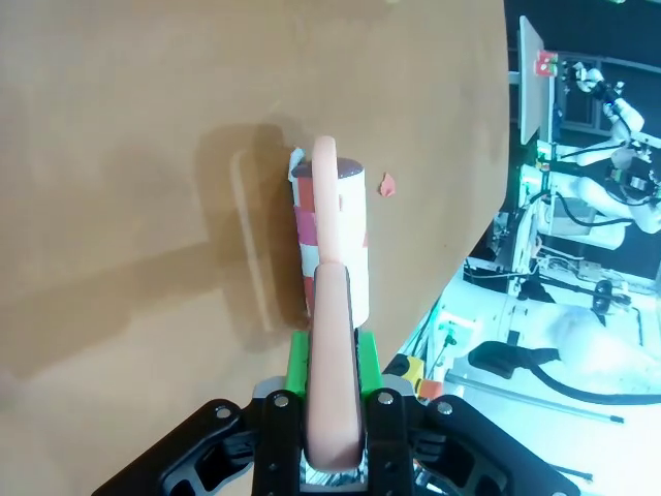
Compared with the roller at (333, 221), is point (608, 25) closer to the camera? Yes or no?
No
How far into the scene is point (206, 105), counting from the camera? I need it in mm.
Close to 160 millimetres.
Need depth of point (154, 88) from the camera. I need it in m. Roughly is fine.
Around 0.14 metres.
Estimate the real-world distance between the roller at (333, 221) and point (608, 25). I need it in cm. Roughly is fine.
It comes to 433 centimetres.
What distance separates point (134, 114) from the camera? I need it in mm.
Its depth is about 133 millimetres.
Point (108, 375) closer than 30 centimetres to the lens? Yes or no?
Yes
